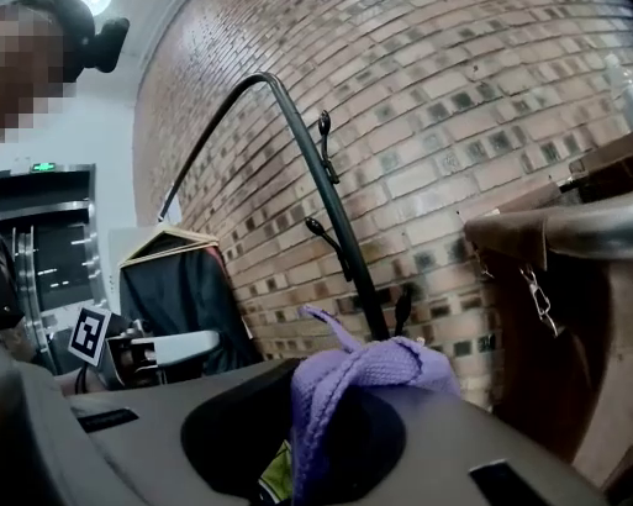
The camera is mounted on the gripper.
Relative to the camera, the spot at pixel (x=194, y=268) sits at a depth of 72.3 centimetres.
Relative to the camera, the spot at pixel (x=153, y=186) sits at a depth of 129.5 centimetres.
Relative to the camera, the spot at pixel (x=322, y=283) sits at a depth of 56.0 centimetres.
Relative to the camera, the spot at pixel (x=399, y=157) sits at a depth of 41.2 centimetres.
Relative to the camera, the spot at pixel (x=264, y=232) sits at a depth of 65.5 centimetres.
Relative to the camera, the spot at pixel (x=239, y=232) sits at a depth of 72.5 centimetres.
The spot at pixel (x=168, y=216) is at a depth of 113.5 centimetres.
